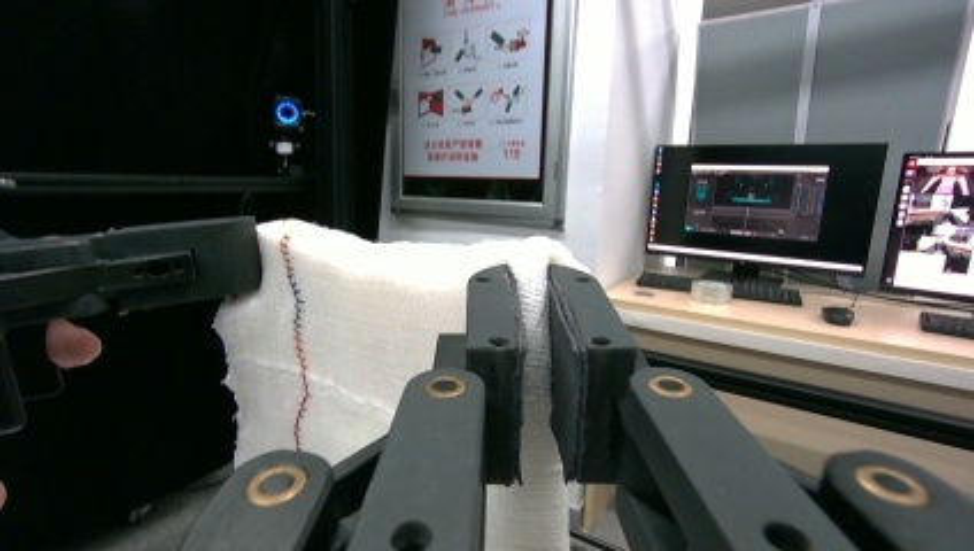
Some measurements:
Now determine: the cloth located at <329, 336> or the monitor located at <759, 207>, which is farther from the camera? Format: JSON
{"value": "monitor"}
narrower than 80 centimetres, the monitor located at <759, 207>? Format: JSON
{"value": true}
